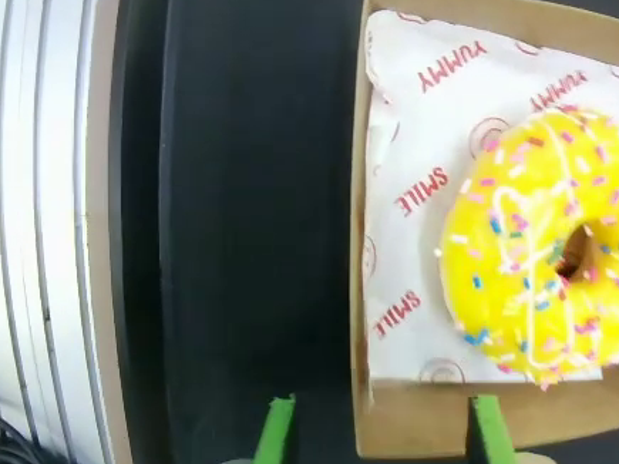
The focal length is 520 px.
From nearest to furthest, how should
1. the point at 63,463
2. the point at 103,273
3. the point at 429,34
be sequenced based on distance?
the point at 429,34 < the point at 103,273 < the point at 63,463

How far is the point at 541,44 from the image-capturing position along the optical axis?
156 millimetres

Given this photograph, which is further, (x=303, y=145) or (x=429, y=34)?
(x=303, y=145)

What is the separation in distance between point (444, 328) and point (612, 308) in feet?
0.194

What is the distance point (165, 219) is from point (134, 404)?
0.240 ft

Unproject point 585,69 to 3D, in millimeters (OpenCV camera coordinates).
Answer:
(97, -60, 158)

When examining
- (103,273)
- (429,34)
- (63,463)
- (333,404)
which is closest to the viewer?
(429,34)

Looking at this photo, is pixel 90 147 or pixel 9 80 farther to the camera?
pixel 9 80

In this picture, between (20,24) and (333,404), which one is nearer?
(333,404)

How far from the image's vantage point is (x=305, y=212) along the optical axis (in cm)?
18.5

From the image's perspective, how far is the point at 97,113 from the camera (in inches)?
6.57

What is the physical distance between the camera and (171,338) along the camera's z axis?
190 mm

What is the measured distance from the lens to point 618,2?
0.577 feet

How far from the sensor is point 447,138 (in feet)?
0.528

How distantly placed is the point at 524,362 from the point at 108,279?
144 millimetres

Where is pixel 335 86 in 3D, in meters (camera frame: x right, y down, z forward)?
(0.008, -0.052, 0.178)

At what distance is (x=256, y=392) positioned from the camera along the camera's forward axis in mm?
195

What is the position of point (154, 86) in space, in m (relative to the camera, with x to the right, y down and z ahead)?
(-0.056, -0.052, 0.173)

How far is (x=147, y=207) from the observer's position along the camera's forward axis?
0.585 feet

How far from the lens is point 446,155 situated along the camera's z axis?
162 millimetres

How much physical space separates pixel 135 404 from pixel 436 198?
0.449 ft

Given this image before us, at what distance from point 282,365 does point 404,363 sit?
4.8 centimetres
